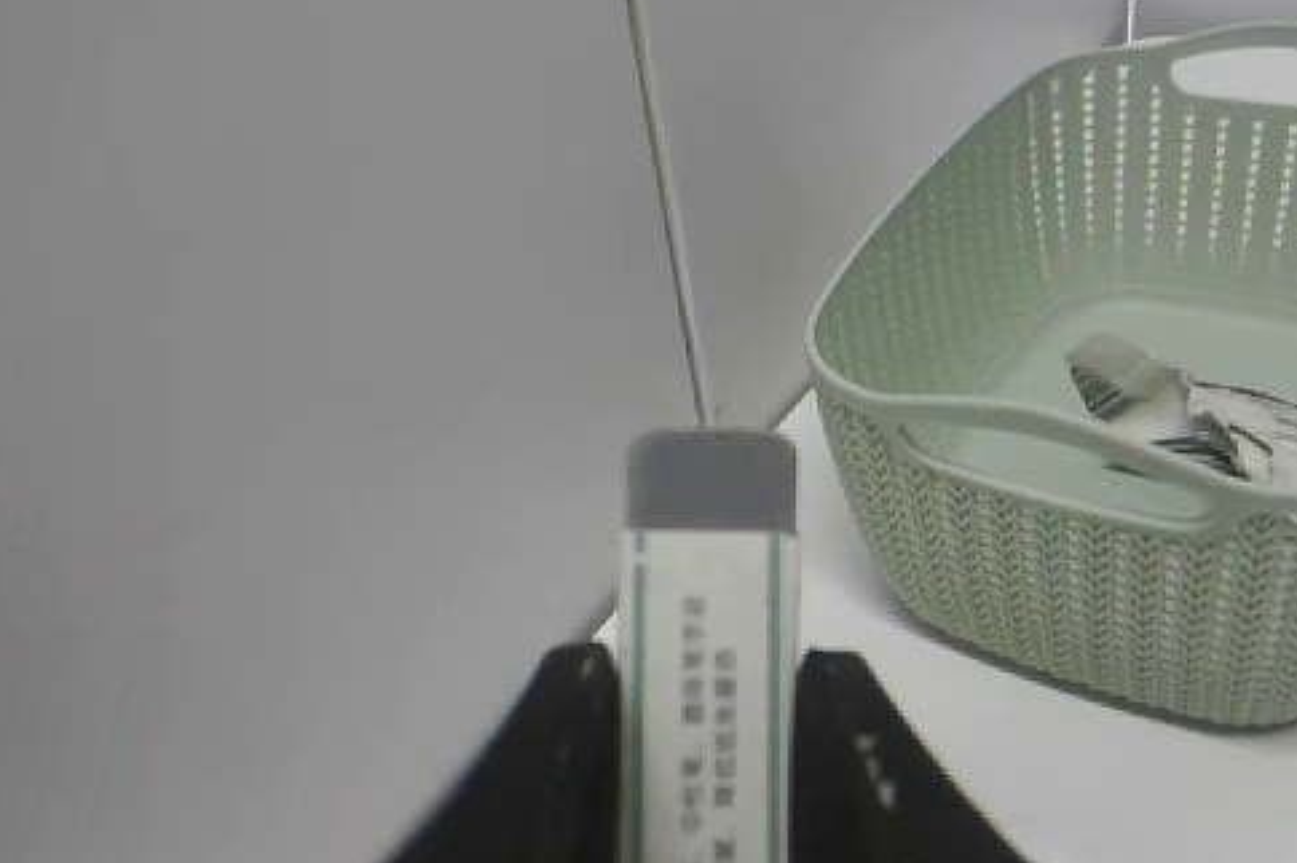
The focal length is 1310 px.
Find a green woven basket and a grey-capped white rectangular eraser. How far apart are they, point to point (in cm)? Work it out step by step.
Green woven basket: at (1102, 529), depth ≈ 29.5 cm
Grey-capped white rectangular eraser: at (706, 741), depth ≈ 10.3 cm
Difference across the image ≈ 9.3 cm
Depth difference = 29.5 - 10.3 = 19.2 cm
Distance = √(difference across the image² + depth difference²) = √(9.3² + 19.2²) = 21.3 cm
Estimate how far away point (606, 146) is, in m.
0.35
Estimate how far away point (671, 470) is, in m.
0.11
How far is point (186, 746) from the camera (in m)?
0.28
